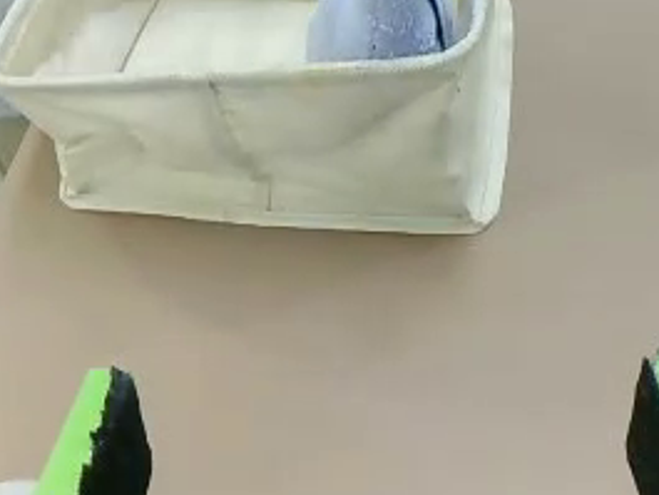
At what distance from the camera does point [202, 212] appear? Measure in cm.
About 54.2cm

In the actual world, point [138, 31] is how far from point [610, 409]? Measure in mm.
About 424mm

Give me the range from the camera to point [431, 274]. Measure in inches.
About 20.0in

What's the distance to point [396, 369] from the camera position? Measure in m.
About 0.479m

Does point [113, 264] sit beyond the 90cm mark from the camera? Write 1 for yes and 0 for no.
0

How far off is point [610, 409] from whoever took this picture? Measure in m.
About 0.449m

